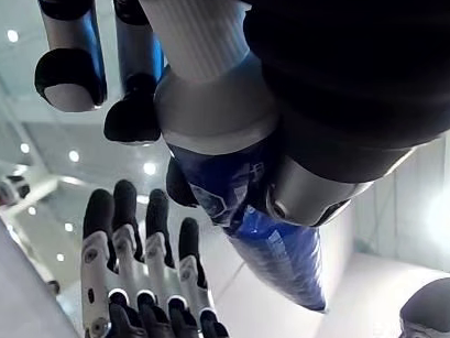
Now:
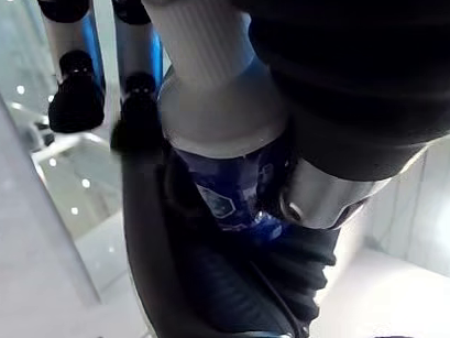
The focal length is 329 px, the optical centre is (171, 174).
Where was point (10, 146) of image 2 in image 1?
out of view
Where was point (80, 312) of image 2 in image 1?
out of view
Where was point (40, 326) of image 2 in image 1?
out of view
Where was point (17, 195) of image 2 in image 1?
out of view
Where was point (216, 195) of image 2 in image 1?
on the gripper
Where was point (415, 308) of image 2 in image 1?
hidden
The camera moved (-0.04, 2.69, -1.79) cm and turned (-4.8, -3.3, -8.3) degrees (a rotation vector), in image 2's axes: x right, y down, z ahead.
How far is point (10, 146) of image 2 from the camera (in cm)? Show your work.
Match in image 1: out of view, so can't triangulate
Estimated depth ≈ 56.3 cm
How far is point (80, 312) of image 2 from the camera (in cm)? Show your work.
Match in image 1: out of view, so can't triangulate
Estimated depth ≈ 74.8 cm
